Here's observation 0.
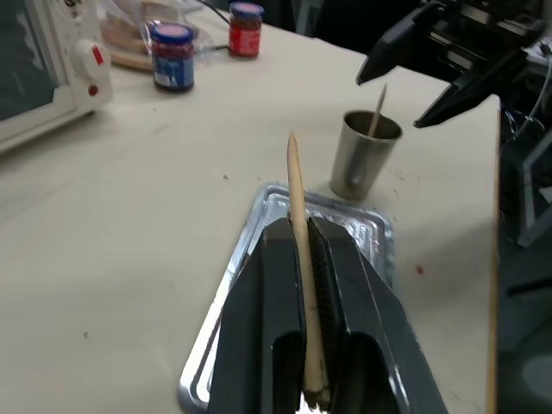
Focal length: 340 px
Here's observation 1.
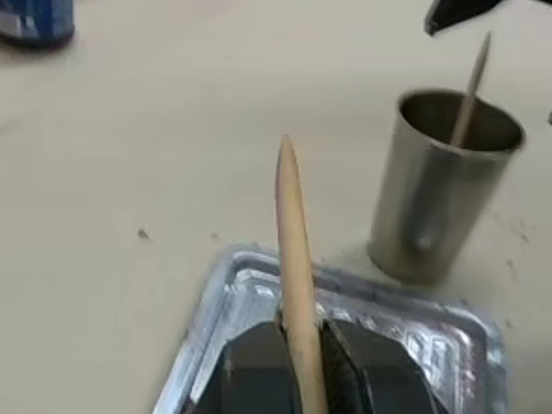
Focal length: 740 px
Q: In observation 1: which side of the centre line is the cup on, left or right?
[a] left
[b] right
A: [b] right
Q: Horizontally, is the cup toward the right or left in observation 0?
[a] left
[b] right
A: [b] right
